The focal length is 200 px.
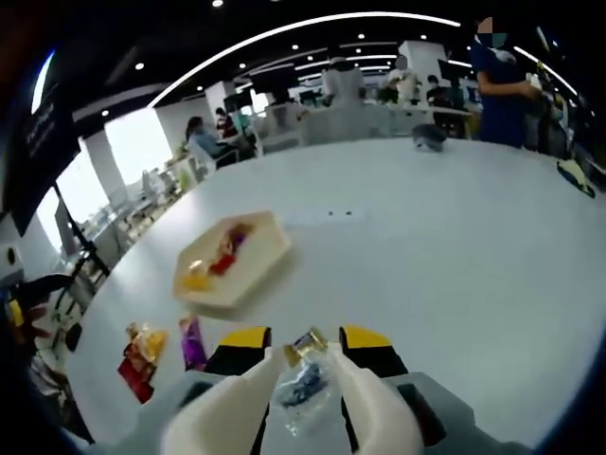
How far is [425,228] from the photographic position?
0.888ft

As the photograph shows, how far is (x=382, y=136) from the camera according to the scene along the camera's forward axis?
2.795 feet

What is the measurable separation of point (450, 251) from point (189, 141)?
2.516m

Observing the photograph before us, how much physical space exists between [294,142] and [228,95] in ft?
16.169

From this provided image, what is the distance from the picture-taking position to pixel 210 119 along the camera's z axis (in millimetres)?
5257

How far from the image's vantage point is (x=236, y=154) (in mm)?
2066

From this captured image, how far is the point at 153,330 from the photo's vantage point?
0.215 meters

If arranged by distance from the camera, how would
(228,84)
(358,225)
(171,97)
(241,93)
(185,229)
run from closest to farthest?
(358,225)
(185,229)
(241,93)
(171,97)
(228,84)

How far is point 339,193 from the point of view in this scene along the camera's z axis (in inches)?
16.52

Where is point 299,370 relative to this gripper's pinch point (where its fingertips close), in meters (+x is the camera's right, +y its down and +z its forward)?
(-0.018, 0.074, 0.034)

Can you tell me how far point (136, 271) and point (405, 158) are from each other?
814 mm

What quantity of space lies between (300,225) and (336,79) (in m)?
1.884

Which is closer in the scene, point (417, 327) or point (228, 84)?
point (417, 327)

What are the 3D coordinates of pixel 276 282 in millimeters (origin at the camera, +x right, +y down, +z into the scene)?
(-41, 63, 263)

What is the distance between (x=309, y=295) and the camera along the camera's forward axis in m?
0.234

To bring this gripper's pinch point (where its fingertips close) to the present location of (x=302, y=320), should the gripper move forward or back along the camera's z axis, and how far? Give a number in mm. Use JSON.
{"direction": "forward", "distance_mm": 79}

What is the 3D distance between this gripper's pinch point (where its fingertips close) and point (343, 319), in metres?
0.082

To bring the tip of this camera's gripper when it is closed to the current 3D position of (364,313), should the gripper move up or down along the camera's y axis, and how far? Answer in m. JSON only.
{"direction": "down", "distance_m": 0.028}

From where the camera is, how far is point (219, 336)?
0.206 meters

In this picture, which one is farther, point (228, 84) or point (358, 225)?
point (228, 84)

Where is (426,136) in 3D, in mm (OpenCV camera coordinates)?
(389, -317, 510)

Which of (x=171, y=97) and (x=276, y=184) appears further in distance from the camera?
(x=171, y=97)

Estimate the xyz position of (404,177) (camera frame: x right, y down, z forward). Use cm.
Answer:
(23.0, -13.4, 41.8)

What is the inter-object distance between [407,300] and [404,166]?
1.334ft

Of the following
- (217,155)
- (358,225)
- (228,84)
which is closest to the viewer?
(358,225)

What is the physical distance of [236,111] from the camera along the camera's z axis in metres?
3.095

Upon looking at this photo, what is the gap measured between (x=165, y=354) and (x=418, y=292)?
1.106 feet
